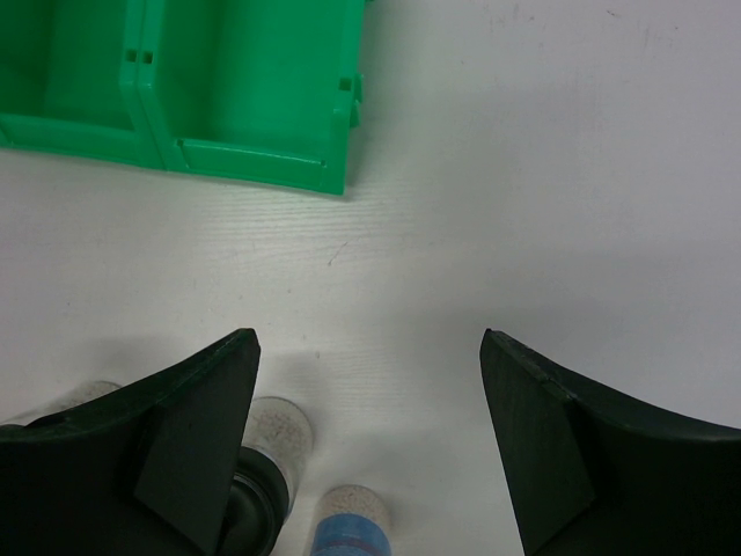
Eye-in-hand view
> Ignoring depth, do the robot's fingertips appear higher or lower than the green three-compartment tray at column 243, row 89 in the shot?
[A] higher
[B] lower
B
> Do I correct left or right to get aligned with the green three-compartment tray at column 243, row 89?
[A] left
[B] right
A
